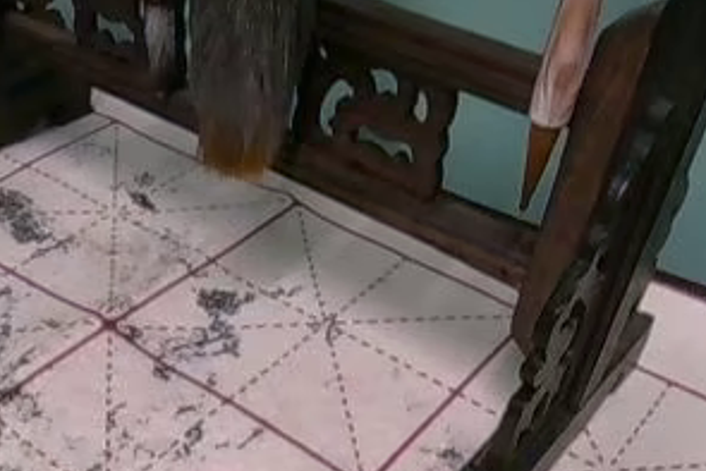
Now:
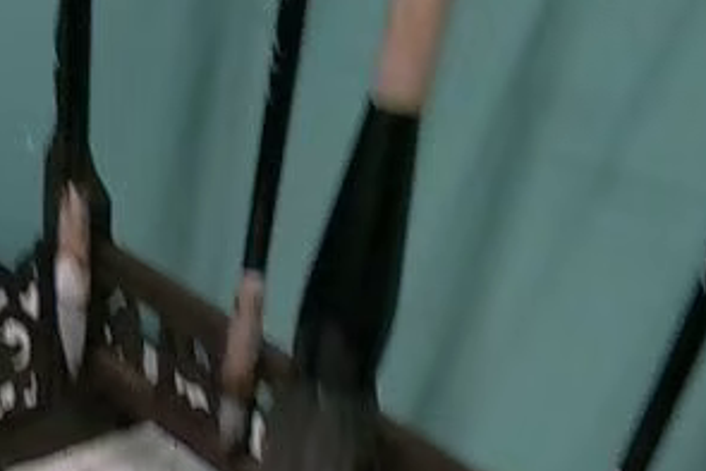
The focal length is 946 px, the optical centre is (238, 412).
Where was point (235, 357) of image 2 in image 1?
out of view
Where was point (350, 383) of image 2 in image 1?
out of view
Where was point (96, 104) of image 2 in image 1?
out of view
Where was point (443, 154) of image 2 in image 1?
out of view
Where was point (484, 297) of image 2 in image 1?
out of view
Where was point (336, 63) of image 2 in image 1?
out of view
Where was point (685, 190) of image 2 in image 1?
out of view
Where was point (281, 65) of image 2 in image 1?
out of view
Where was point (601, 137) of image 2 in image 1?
out of view
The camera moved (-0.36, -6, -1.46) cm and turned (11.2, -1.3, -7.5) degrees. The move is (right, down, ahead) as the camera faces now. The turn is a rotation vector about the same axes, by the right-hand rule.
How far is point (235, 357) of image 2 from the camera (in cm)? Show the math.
Same point in image 1: out of view, so can't triangulate
Depth ≈ 29.1 cm
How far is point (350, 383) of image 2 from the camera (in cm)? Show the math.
Same point in image 1: out of view, so can't triangulate
Depth ≈ 24.8 cm
